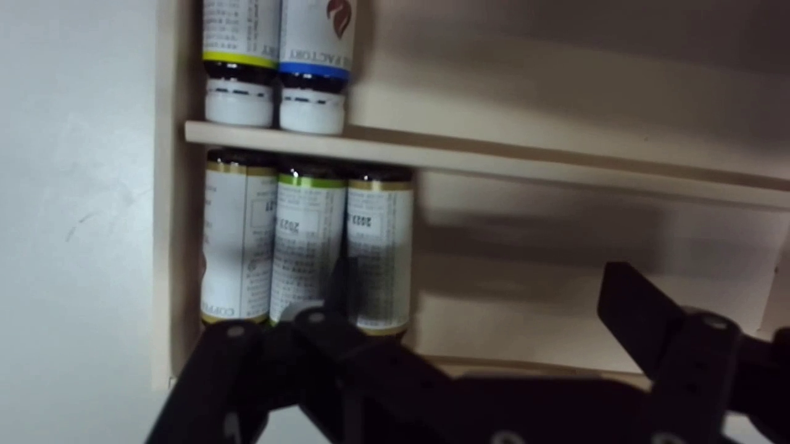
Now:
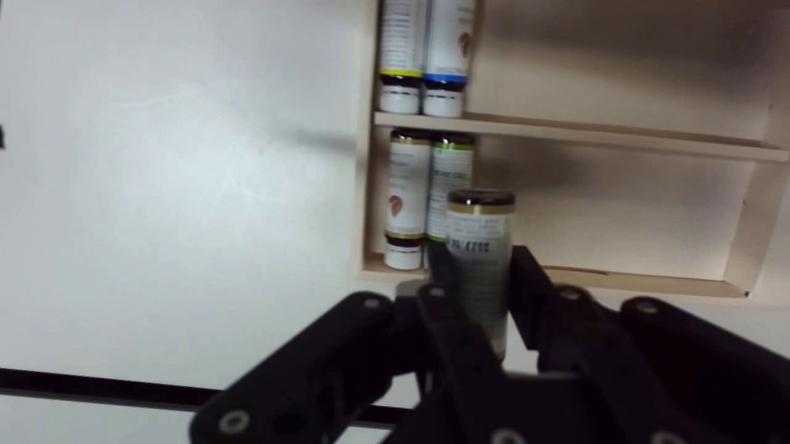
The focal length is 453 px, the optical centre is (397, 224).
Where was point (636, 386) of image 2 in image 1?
on the gripper
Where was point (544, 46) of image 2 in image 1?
[480, 30]
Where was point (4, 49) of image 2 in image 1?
out of view
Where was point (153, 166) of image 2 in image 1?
out of view
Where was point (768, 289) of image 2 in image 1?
out of view
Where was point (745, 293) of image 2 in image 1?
out of view
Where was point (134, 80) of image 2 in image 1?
out of view
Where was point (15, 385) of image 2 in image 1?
out of view
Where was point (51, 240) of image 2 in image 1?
out of view
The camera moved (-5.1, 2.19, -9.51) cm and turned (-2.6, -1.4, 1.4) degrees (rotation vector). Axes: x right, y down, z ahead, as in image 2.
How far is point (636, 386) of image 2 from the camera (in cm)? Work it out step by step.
Same point in image 1: it moves with the camera, so can't triangulate
Depth ~ 8.4 cm
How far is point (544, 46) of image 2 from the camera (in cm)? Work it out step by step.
Same point in image 1: (480, 30)
Lens distortion: small
Corrected for the turn = (480, 30) rotated by (2.6, 1.4, -1.4) degrees = (488, 2)
Disparity in x = 488 - 544 = -56 px
Pixels from centre = 488 - 397 = 91 px
Depth = (focal length * move right - pixels from centre * move ahead) / disparity = (453 * (-5.1) - 91 * (-9.51)) / (-56) = (-2310.3 - (-865.41)) / (-56) = -1444.89 / (-56) = 25.8 cm
